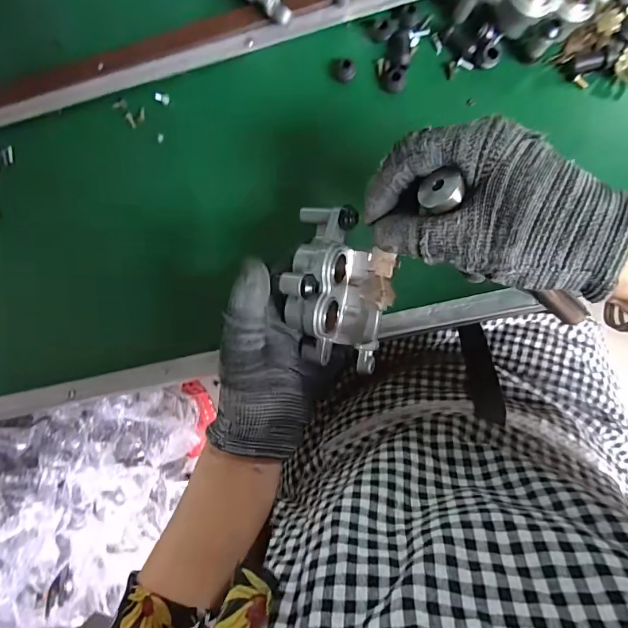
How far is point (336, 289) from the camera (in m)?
0.253
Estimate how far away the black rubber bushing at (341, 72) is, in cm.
34.9
